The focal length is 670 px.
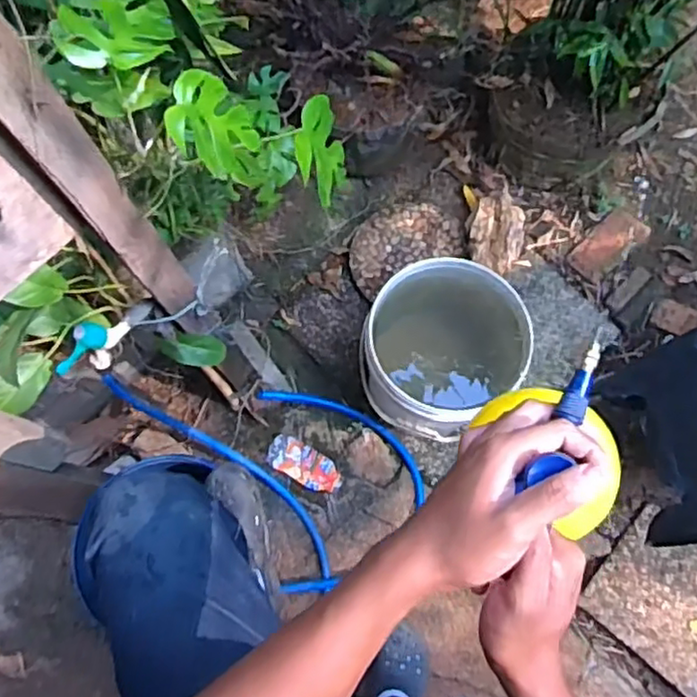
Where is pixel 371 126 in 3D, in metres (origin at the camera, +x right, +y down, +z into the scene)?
(0.050, -0.487, 1.474)

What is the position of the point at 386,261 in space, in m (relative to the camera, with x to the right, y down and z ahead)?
(0.092, -0.211, 1.617)

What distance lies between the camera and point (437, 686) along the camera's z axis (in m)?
1.317

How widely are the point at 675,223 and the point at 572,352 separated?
17.76 inches

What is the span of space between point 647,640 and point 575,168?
107.7 cm

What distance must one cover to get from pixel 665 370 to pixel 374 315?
52.9 cm

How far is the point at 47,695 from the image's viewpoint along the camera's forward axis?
135.5 cm

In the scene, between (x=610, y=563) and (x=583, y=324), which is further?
(x=583, y=324)

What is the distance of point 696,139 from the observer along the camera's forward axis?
1.761 metres

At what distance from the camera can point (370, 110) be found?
58.37 inches

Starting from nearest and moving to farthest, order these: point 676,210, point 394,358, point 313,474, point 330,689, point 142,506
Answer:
point 330,689
point 142,506
point 313,474
point 676,210
point 394,358

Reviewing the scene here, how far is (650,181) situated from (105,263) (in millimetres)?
1407

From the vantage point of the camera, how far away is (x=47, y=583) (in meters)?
1.403

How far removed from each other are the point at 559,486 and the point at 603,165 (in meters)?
1.511

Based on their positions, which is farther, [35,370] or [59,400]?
[59,400]

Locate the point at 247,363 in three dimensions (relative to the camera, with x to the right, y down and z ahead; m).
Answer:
(-0.217, 0.032, 1.443)

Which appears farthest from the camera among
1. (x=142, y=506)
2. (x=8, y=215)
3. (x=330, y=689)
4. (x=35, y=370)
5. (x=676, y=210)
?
(x=676, y=210)

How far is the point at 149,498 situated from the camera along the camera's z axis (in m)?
0.637

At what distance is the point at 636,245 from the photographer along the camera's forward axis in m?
1.636

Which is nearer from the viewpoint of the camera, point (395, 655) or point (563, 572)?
point (563, 572)

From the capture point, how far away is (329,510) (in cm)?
144.3

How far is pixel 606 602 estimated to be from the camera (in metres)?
1.393

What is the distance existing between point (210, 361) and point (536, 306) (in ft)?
2.734
